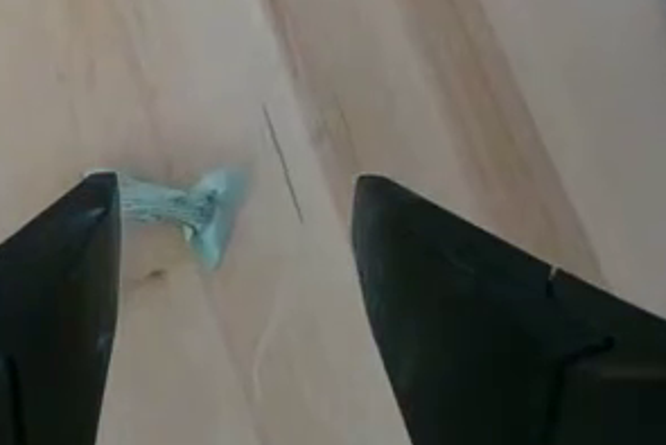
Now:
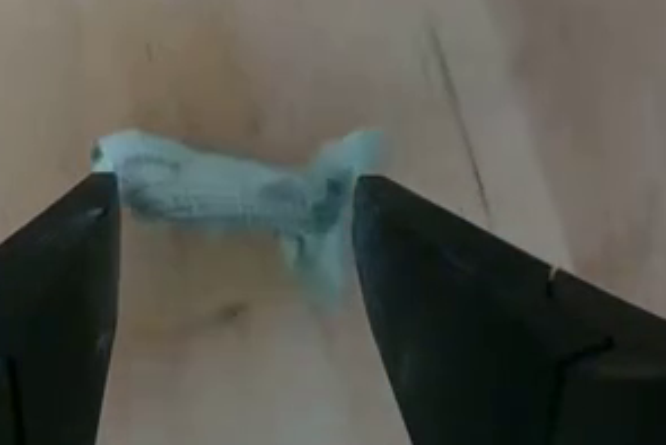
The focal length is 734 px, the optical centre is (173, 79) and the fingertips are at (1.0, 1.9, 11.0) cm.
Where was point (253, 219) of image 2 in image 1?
[167, 216]
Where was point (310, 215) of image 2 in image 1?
[197, 213]
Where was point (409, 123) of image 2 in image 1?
[253, 163]
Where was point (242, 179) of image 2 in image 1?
[161, 194]
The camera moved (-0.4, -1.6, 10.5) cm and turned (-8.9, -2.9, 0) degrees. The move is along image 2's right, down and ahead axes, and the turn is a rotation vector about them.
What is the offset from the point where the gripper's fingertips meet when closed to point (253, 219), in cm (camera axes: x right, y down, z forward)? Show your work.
Same point in image 1: (167, 216)
Lens distortion: small
With the camera's turn undone = (167, 216) rotated by (8.9, 2.9, 0) degrees = (204, 100)
Parallax in y = 100 - 219 = -119 px
Pixels from centre = 100 - 79 = 21 px
Depth = (focal length * move down - pixels from centre * move ahead) / parallax = (734 * (-1.6) - 21 * 10.5) / (-119) = (-1174.4 - 220.5) / (-119) = -1394.9 / (-119) = 11.7 cm
Right of the camera = (x - centre x) * depth / focal length = (253 - 173) * 11.7 / 734 = 1.3 cm
Down from the camera = (y - centre y) * depth / focal length = (219 - 79) * 11.7 / 734 = 2.2 cm
From the fingertips = (right, down, depth) - fingertips = (1.3, 2.2, 11.7) - (1.0, 1.9, 11.0) = (0.3, 0.3, 0.7) cm
Would closing now pinch that exact spot? maybe
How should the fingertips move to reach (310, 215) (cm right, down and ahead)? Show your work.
Same point in image 1: (197, 213)
Lens distortion: small
With the camera's turn undone = (197, 213) rotated by (8.9, 2.9, 0) degrees = (234, 98)
Parallax in y = 98 - 215 = -117 px
Pixels from centre = 98 - 79 = 19 px
Depth = (focal length * move down - pixels from centre * move ahead) / parallax = (734 * (-1.6) - 19 * 10.5) / (-117) = (-1174.4 - 199.5) / (-117) = -1373.9 / (-117) = 11.7 cm
Right of the camera = (x - centre x) * depth / focal length = (310 - 173) * 11.7 / 734 = 2.2 cm
Down from the camera = (y - centre y) * depth / focal length = (215 - 79) * 11.7 / 734 = 2.2 cm
From the fingertips = (right, down, depth) - fingertips = (2.2, 2.2, 11.7) - (1.0, 1.9, 11.0) = (1.2, 0.3, 0.7) cm
Would closing now pinch that exact spot? maybe
